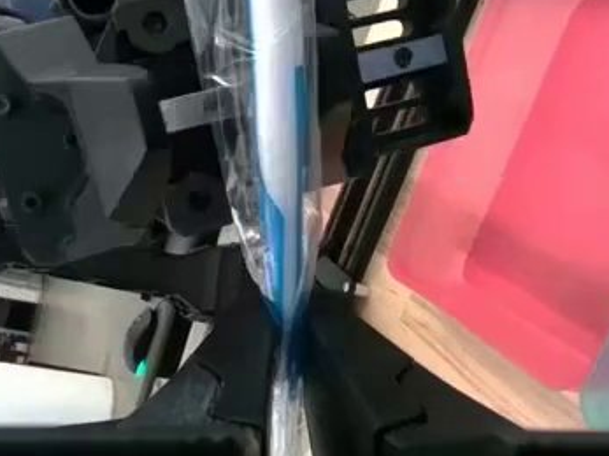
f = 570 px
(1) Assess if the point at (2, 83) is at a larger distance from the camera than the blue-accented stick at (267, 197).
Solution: Yep
